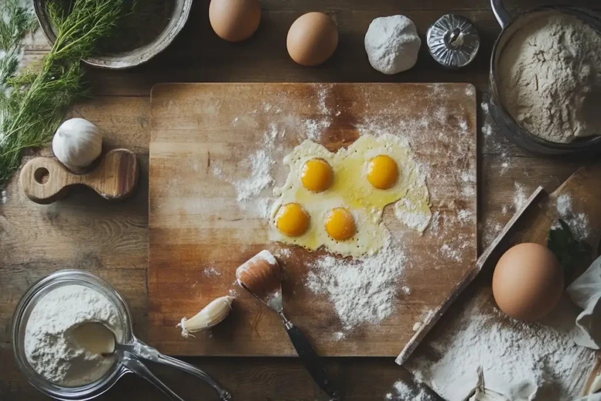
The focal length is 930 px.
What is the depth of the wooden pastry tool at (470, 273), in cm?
92.2
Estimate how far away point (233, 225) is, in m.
0.946
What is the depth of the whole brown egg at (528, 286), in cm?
87.9
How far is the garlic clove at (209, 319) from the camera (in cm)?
92.5
